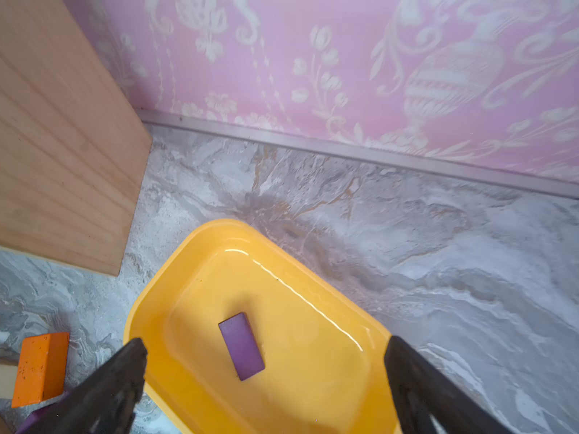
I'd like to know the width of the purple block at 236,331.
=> Around 3.0 centimeters.
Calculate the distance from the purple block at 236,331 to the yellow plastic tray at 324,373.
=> Around 10.4 centimeters.
